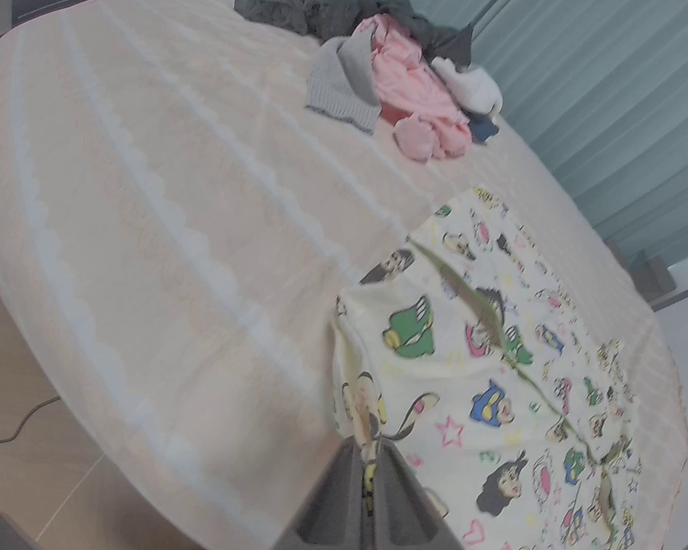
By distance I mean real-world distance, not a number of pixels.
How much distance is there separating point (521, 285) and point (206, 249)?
337mm

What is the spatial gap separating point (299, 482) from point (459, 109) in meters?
0.58

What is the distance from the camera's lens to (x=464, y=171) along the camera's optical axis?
0.39 m

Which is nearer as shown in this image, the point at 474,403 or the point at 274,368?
the point at 274,368

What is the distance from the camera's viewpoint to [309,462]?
4.69 inches

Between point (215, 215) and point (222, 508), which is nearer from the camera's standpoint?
point (222, 508)

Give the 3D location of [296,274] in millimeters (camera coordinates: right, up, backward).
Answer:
(-30, 1, -171)

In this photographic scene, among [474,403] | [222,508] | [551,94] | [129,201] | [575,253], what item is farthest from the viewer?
[551,94]

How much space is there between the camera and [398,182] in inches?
11.14

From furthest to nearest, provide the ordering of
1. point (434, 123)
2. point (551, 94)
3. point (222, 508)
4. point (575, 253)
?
point (551, 94)
point (575, 253)
point (434, 123)
point (222, 508)

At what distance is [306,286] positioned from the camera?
0.557 ft

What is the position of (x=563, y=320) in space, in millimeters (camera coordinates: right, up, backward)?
(312, -59, -303)

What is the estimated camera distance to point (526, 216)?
1.461ft

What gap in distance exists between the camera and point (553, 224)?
541 millimetres

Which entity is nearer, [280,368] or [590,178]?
[280,368]

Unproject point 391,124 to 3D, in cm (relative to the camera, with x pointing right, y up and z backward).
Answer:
(6.3, 21.5, -35.2)

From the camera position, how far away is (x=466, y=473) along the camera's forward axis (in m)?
0.14

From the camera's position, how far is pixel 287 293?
162 millimetres

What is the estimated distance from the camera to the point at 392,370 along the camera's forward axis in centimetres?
15.6

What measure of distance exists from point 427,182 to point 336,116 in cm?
13.4

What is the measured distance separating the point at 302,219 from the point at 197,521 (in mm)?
196

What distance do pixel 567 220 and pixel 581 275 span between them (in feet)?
0.96

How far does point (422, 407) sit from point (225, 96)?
326 millimetres
